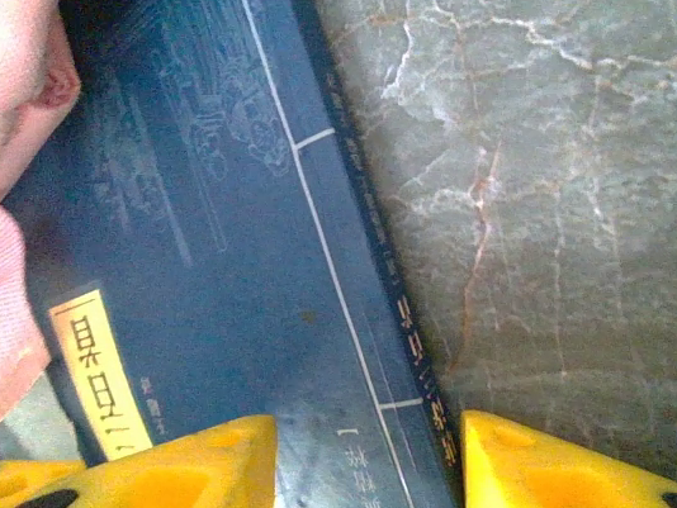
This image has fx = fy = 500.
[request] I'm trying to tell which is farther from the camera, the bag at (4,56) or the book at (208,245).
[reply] The book lies farther out.
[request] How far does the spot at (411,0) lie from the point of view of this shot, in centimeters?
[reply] Approximately 8.2cm.
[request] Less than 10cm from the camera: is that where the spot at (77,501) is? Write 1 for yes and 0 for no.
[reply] 1
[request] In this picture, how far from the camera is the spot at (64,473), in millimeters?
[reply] Close to 166mm.
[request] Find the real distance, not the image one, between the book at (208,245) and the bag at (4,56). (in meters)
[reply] Straight line: 0.049m.
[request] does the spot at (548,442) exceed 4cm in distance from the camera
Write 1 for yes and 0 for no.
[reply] 1
